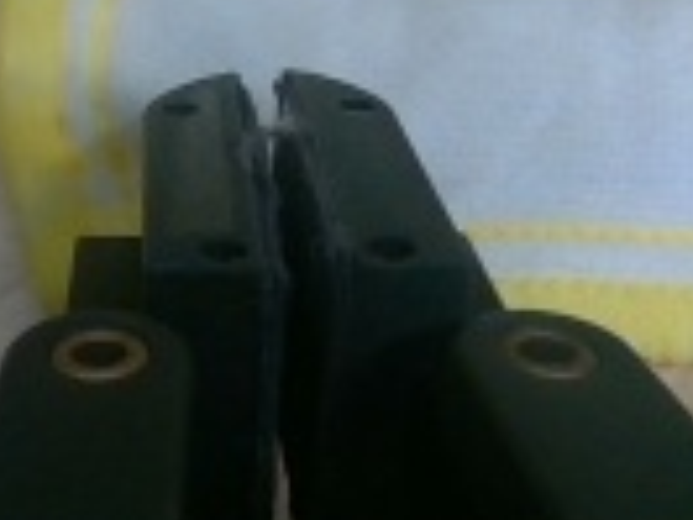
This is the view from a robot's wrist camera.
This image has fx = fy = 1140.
Operator: What depth would a depth sensor at the camera report for the cloth at [674, 34]?
Robot: 0.112 m
Operator: Range to point [627, 449]?
Robot: 0.066 m
Operator: Check which of point [396, 254] and point [564, 233] is farther from the camera.
Robot: Point [564, 233]
